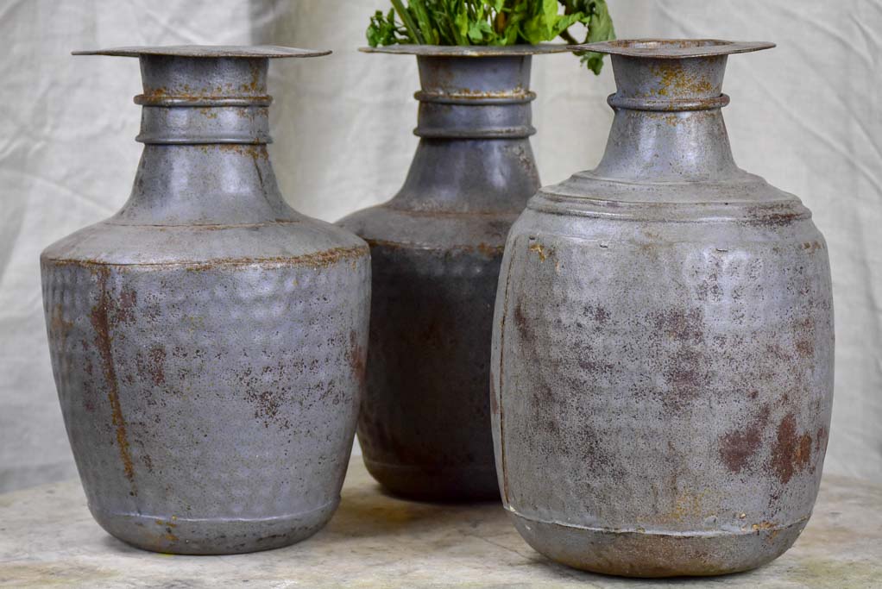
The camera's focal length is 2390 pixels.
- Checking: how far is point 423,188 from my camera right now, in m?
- Around 2.304 metres.
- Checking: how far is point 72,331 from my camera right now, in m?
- Around 2.067 metres.
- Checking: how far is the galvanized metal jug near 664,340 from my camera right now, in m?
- Around 1.939 metres.
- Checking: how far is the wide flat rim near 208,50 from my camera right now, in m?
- Around 2.067 metres.
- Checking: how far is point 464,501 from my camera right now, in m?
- Around 2.328 metres.
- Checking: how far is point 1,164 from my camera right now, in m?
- Around 2.698 metres.
